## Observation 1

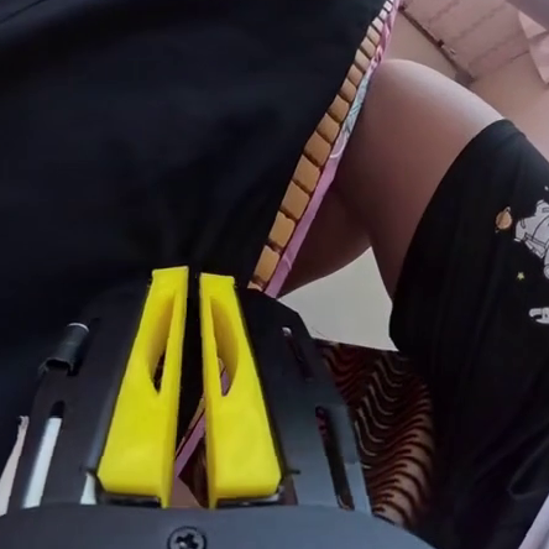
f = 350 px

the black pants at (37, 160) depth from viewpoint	14.1 cm
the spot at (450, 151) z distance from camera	26.1 cm
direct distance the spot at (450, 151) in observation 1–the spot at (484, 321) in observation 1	13.4 cm
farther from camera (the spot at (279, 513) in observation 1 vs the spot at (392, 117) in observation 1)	the spot at (392, 117) in observation 1
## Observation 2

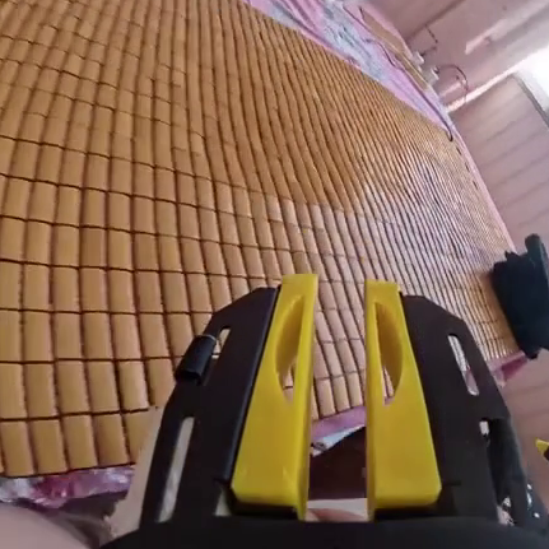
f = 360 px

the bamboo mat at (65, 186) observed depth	30.1 cm
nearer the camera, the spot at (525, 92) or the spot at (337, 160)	the spot at (337, 160)
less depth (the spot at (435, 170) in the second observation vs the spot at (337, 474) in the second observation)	the spot at (337, 474) in the second observation
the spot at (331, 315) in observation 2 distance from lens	42.6 cm
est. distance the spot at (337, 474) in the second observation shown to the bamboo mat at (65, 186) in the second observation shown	61.9 cm
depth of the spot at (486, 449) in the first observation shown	21.6 cm
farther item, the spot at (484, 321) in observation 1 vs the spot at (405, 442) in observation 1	the spot at (405, 442) in observation 1
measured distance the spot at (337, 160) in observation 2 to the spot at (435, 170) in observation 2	45.5 cm
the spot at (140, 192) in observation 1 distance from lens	16.7 cm
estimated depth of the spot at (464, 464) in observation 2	5.8 cm
